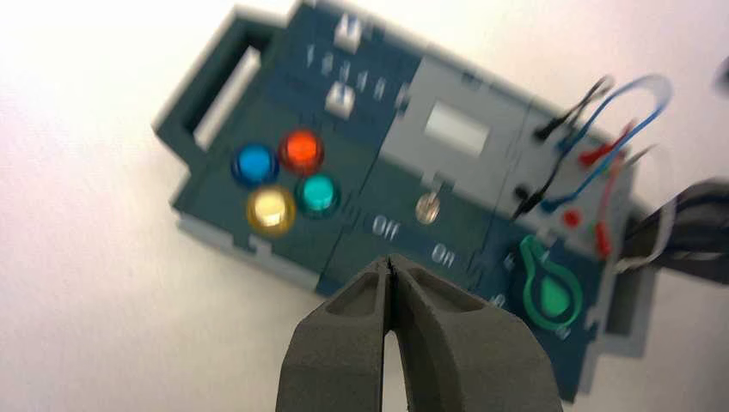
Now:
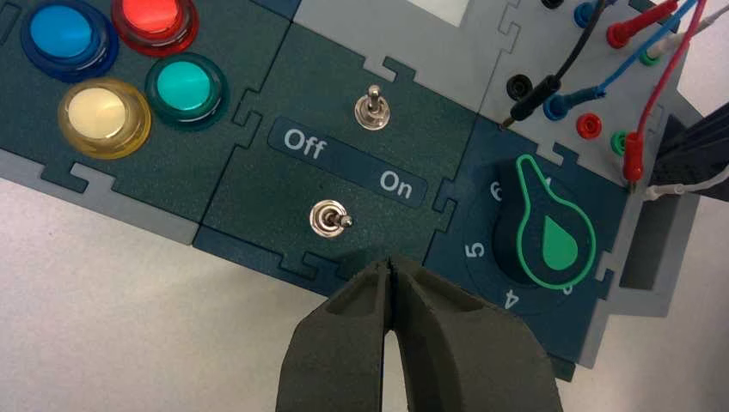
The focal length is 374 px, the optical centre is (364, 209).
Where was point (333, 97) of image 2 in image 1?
[403, 198]
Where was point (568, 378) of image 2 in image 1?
[571, 399]
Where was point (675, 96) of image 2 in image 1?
[629, 200]
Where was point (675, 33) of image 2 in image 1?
[622, 159]
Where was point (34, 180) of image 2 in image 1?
[229, 245]
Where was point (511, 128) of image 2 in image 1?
[518, 218]
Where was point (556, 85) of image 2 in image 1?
[546, 192]
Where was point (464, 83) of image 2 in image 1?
[485, 190]
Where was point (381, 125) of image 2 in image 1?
[433, 216]
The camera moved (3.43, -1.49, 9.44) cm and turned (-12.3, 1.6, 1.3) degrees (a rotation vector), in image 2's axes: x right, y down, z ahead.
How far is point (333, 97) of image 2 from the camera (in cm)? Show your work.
In image 1: (403, 198)
Lens distortion: small
Without the rotation = (403, 198) rotated by (12.3, -1.6, -1.3) degrees = (392, 115)
Shift in x = 392 − 333 = 59 px
Pixels from centre = 392 − 364 = 28 px
Depth = (focal length × move right − pixels from centre × move ahead) / shift = (374 × 3.43 − 28 × 9.44) / 59 = (1282.82 − 264.32) / 59 = 1018.5 / 59 = 17.3 cm
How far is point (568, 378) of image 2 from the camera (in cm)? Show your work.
In image 1: (571, 399)
Lens distortion: small
Without the rotation = (571, 399) rotated by (12.3, -1.6, -1.3) degrees = (545, 301)
Shift in y = 301 − 378 = -77 px
Pixels from centre = 301 − 209 = 92 px
Depth = (focal length × move down − pixels from centre × move ahead) / shift = (374 × (-1.49) − 92 × 9.44) / (-77) = (-557.26 − 868.48) / (-77) = -1425.74 / (-77) = 18.5 cm
